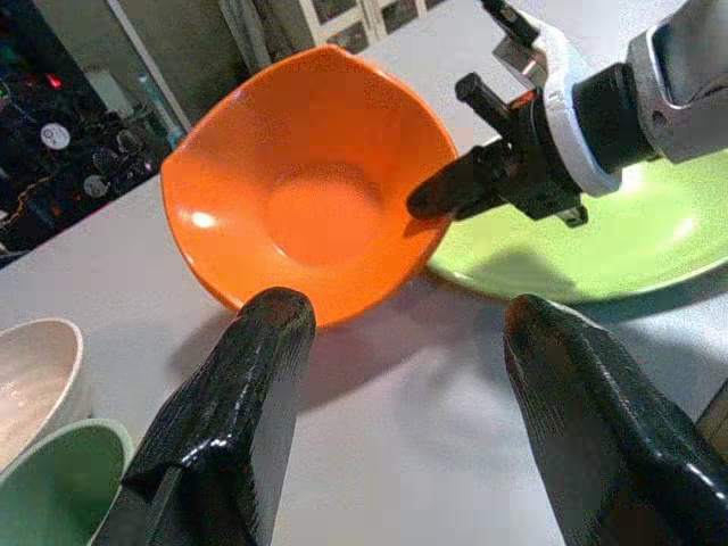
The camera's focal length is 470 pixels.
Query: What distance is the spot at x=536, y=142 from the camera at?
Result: Maybe 209 mm.
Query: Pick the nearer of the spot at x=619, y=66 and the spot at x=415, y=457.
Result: The spot at x=619, y=66 is in front.
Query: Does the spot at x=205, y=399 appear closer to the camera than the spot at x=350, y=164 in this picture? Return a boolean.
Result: true
